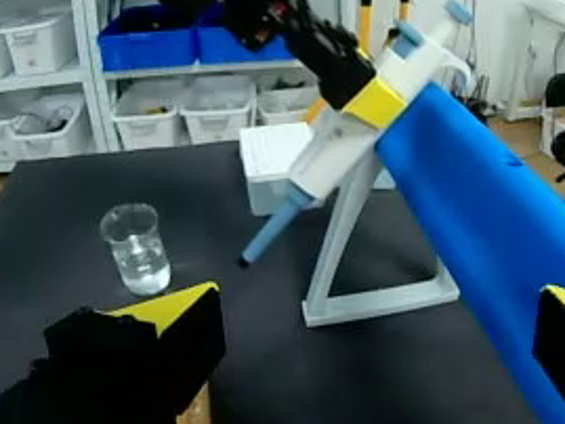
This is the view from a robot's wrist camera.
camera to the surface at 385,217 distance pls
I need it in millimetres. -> Roughly 573 mm.
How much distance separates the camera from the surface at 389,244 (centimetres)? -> Roughly 52.9 cm.
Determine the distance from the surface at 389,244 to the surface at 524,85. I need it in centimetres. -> Roughly 256.0 cm.
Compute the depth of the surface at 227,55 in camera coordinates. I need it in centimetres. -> Roughly 169.1 cm.
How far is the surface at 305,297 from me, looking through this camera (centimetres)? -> Roughly 47.7 cm.
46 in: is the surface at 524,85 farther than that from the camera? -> Yep.
